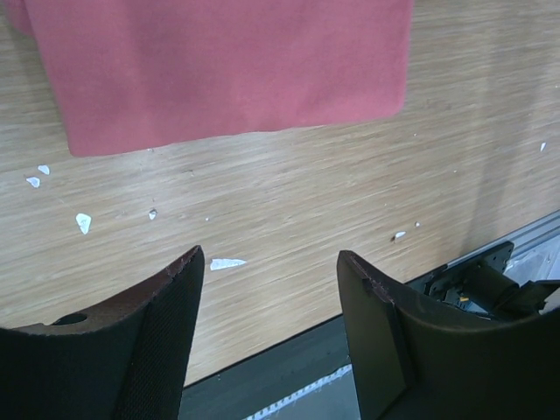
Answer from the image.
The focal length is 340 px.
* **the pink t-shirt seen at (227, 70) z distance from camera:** 9 inches
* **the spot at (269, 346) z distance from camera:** 16 inches
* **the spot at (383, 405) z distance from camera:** 4 inches
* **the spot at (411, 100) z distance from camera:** 13 inches
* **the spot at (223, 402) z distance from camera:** 16 inches
